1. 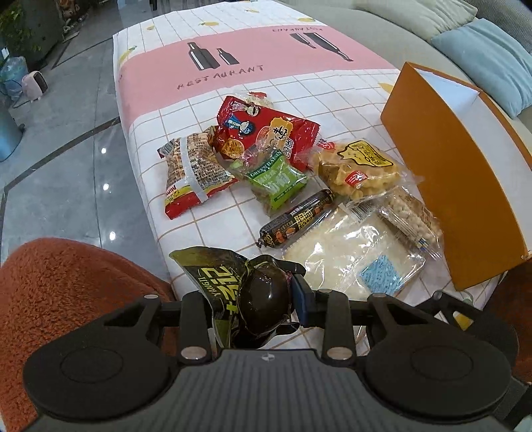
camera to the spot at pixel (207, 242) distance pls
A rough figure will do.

Around 25 centimeters

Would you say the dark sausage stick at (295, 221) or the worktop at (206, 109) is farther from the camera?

The worktop

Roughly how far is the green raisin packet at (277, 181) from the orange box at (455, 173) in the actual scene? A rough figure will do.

Around 21 centimeters

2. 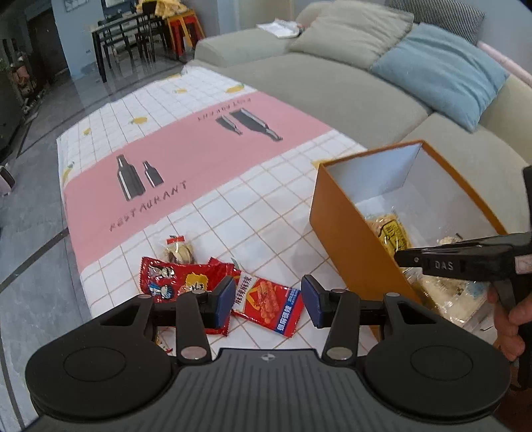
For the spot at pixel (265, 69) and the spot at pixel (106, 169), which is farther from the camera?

The spot at pixel (265, 69)

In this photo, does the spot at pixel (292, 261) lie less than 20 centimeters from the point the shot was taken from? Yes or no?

No

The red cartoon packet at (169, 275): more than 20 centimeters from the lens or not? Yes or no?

Yes

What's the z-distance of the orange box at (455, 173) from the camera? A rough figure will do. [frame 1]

Around 22 centimeters

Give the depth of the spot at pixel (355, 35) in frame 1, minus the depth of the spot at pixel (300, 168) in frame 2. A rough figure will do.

11 centimeters

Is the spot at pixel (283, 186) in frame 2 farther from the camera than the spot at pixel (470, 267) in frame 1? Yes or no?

Yes

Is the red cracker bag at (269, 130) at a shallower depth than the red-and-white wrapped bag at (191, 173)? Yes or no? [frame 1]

No

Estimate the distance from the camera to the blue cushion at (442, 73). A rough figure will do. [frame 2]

Around 56 centimeters

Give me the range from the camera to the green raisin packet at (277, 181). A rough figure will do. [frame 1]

Around 24 centimeters

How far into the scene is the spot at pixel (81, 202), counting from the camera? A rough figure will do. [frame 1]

Around 71 centimeters

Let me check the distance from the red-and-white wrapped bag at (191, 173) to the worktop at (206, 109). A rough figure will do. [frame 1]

Around 16 centimeters

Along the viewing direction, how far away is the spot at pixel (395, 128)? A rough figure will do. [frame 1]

Around 32 centimeters

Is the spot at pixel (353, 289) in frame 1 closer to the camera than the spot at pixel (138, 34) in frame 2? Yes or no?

Yes

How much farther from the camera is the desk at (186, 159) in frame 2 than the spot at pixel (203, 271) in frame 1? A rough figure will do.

37 centimeters

